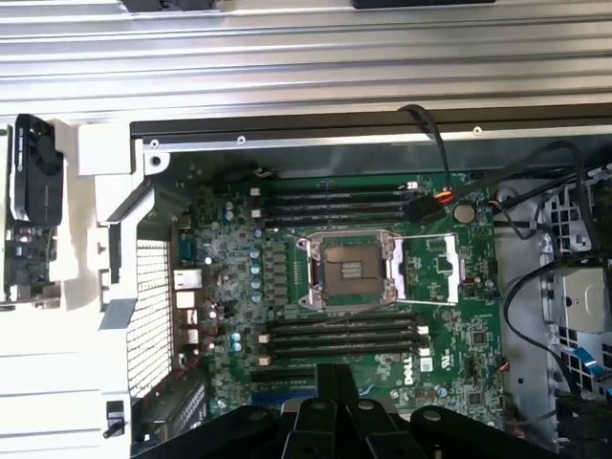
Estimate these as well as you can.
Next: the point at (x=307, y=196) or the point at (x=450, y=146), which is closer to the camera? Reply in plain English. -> Between the point at (x=307, y=196) and the point at (x=450, y=146), the one that comes first in depth is the point at (x=450, y=146).
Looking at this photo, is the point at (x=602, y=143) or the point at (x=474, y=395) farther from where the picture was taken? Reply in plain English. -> Between the point at (x=474, y=395) and the point at (x=602, y=143), the one that lies farther from the camera is the point at (x=474, y=395).
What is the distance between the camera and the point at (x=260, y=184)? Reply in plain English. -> The point at (x=260, y=184) is at a depth of 36.4 cm.
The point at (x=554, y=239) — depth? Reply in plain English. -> Looking through the camera, the point at (x=554, y=239) is about 36.5 cm away.
